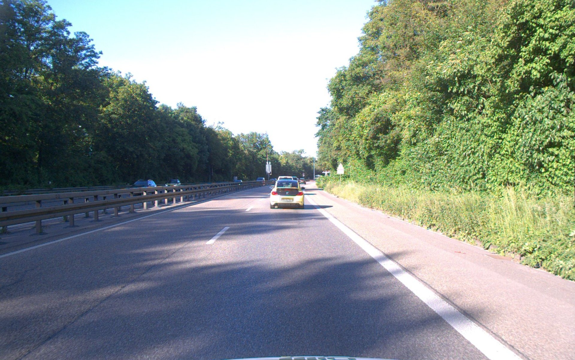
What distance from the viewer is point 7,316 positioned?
5.25 meters

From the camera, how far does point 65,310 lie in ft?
18.2

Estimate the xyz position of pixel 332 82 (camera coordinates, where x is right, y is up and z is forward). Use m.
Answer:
(3.54, 7.88, 42.34)

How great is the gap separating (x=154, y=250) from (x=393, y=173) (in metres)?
28.6

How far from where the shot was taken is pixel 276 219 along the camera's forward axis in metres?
18.5

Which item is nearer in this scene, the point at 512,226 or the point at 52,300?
the point at 52,300

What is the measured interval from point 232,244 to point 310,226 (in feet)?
15.7

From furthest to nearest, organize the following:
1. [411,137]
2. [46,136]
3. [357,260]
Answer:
[46,136], [411,137], [357,260]

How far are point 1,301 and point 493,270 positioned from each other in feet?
24.4

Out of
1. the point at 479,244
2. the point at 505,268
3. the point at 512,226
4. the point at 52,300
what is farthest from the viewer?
the point at 479,244

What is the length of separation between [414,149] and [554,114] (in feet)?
54.9

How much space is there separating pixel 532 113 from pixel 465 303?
10.3m

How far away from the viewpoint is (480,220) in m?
13.0

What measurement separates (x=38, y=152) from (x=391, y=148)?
3473 cm

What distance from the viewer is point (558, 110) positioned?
13.9m

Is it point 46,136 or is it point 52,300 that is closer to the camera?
point 52,300

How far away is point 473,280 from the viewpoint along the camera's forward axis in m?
7.55

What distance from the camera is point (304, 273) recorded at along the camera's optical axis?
7792 millimetres

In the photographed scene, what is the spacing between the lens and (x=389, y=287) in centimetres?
703

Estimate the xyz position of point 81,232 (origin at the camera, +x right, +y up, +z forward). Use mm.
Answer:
(-5724, -1439, 13101)

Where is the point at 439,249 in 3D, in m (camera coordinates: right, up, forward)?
(3.27, -1.54, 10.77)

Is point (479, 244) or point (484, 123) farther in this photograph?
point (484, 123)

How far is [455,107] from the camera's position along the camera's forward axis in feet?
69.7
